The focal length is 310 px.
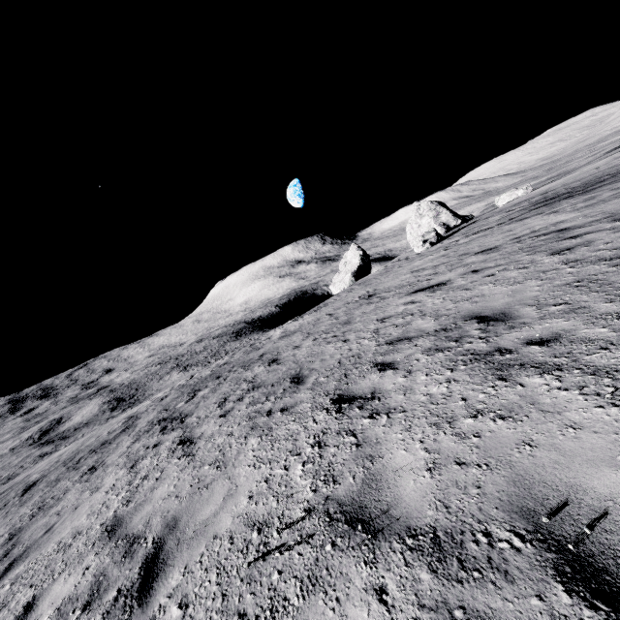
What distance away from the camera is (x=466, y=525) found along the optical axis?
229 cm

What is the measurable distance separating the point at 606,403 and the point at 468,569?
1.86 metres

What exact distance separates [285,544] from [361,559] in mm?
841

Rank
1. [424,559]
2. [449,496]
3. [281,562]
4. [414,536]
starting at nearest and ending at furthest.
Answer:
[424,559] → [414,536] → [449,496] → [281,562]

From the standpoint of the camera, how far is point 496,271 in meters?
7.58

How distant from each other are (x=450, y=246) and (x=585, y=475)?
16.4m

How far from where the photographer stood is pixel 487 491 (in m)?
2.44

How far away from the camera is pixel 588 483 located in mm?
2148

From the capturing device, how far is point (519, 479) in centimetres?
241

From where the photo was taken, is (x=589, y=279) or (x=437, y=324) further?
(x=437, y=324)

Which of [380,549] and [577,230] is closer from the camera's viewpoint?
[380,549]

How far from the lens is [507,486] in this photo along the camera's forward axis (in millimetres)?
2404

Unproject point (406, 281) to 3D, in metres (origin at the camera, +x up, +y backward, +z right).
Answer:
(1.20, -13.06, 4.06)

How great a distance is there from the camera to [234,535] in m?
3.36

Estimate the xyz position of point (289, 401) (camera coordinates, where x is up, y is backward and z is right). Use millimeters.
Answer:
(-1794, -6074, -408)

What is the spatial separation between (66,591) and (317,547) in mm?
3501

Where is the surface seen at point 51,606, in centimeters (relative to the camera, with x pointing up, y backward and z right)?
(-349, -365, -304)

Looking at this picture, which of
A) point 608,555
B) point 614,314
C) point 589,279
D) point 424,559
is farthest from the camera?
point 589,279

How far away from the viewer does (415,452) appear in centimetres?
320

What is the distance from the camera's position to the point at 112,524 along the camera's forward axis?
485 centimetres

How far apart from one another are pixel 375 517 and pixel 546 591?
4.12ft

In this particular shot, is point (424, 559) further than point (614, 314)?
No

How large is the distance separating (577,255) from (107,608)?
8926mm
